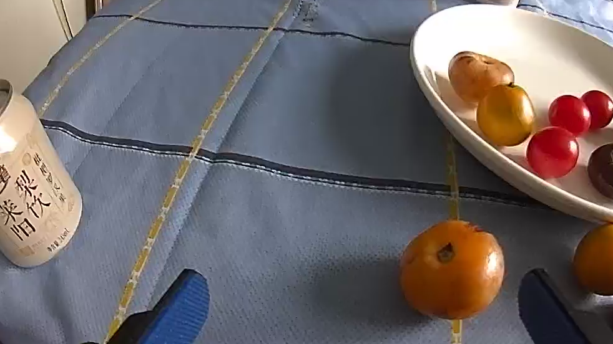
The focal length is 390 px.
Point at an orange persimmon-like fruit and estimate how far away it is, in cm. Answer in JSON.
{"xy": [453, 264], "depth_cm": 14.8}
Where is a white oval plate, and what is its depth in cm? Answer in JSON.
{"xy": [554, 59], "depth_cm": 33.3}
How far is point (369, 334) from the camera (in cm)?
16.0
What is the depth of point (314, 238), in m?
0.191
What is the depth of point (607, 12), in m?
0.488
